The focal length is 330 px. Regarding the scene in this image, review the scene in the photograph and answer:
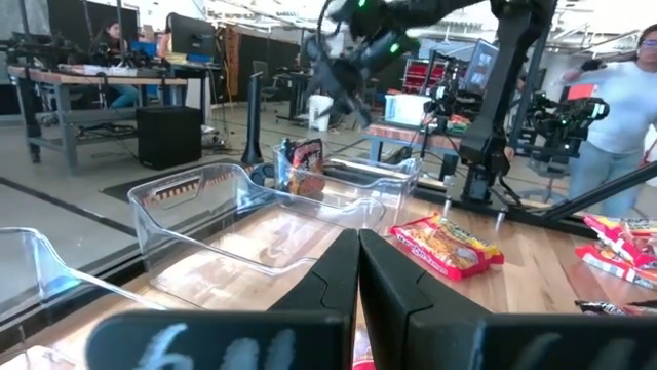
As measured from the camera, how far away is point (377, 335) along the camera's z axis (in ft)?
0.263

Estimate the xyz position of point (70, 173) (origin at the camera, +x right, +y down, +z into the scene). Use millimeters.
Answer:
(-2305, -130, 2912)

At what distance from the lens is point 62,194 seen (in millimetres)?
2498

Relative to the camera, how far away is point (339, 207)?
25.69 inches

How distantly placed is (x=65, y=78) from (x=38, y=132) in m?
0.846

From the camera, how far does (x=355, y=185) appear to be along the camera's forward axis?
2.569 feet

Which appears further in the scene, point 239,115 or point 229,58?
point 239,115

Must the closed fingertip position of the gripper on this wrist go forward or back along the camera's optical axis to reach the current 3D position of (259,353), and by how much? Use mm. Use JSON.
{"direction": "back", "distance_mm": 74}

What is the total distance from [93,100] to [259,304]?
378.6cm

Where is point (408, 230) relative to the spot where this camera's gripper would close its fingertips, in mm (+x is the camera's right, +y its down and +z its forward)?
(111, 48, 414)

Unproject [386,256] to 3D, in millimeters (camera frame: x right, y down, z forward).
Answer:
(14, 17, 83)

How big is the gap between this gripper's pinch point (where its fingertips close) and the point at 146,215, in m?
0.311

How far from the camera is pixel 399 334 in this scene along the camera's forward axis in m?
0.065

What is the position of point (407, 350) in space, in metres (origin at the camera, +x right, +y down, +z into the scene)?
(0.014, 0.030, 0.061)

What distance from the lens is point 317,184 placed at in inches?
27.09

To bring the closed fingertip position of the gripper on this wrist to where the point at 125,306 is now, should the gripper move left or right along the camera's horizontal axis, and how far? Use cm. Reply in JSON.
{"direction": "left", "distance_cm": 21.9}

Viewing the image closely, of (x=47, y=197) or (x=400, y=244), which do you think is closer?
(x=400, y=244)

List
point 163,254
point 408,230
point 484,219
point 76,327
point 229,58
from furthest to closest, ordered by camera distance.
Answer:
point 229,58 → point 484,219 → point 408,230 → point 163,254 → point 76,327

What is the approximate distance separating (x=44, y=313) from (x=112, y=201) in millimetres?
2580

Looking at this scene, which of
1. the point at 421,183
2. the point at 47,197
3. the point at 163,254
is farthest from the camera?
the point at 47,197

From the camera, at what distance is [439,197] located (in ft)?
2.412

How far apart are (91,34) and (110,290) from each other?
4.179 m

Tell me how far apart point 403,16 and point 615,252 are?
49.2cm

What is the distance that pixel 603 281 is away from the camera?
1.612ft

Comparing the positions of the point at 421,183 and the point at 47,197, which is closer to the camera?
the point at 421,183

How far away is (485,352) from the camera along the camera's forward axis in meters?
0.038

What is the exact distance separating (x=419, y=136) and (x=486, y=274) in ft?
4.360
